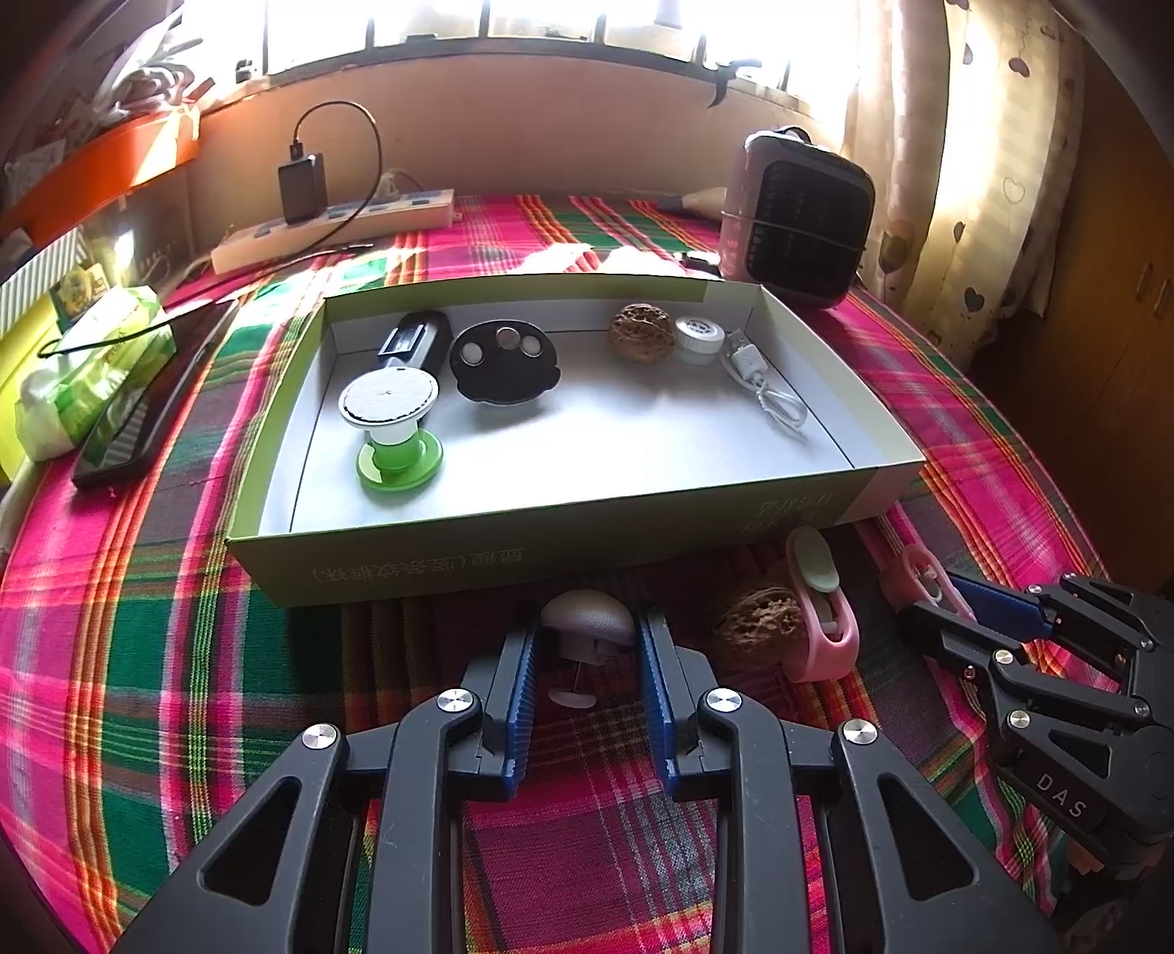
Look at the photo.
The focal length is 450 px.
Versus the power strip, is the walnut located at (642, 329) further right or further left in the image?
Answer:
right
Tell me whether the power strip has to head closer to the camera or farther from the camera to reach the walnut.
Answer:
closer
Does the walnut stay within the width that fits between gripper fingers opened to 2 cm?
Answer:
no
